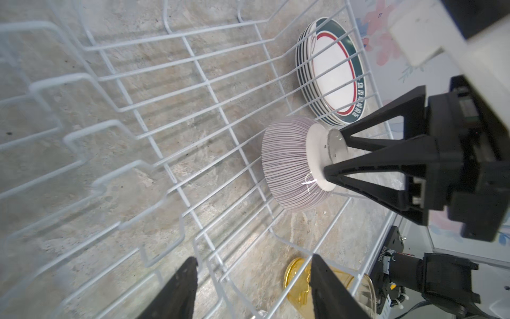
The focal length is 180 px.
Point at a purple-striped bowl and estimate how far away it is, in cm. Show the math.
Location: (287, 163)
Edges: (290, 116), (319, 203)
Apparent size = √((319 - 290)² + (203 - 116)²) = 92 px
Physical size ≈ 9.2 cm
Depth = focal length × physical size / apparent size = 180 × 9.2 / 92 = 18.0 cm
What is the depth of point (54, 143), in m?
0.15
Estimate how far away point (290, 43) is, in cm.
31.8
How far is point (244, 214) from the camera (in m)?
0.24
